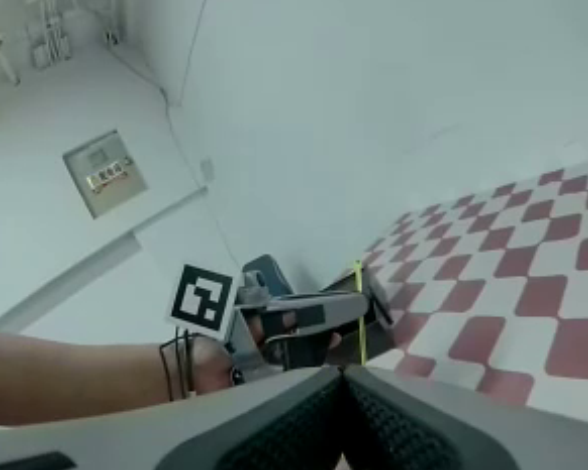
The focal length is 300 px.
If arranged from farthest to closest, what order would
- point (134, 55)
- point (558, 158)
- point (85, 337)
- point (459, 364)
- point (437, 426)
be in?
point (134, 55) > point (85, 337) > point (558, 158) > point (459, 364) > point (437, 426)

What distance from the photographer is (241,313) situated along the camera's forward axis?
282mm

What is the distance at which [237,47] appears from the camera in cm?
130.8

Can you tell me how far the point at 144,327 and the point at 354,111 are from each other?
6.969 ft

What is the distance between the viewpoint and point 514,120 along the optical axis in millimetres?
609

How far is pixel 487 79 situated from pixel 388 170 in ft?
1.574

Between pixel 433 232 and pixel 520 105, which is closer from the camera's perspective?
pixel 520 105

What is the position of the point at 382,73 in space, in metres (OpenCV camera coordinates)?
(0.261, -0.498, 0.833)

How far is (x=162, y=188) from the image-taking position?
235.0 cm

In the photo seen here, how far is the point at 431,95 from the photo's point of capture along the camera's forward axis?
75.6 centimetres

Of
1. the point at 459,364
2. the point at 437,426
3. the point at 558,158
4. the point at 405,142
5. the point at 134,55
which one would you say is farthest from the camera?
the point at 134,55

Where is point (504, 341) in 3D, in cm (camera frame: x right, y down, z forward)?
(25.6, 13.8, 31.5)

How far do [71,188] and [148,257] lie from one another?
77.1 cm

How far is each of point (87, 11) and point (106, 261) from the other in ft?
6.261

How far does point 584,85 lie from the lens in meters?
0.433

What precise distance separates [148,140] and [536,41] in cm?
255.6

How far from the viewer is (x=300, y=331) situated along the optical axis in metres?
0.288

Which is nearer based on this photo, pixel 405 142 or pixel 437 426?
pixel 437 426

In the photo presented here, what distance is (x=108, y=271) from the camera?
7.061 ft

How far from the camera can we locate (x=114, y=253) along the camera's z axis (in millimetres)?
2182

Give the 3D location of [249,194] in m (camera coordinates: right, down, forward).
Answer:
(-0.304, -0.272, 2.070)

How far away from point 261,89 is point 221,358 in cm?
131.8
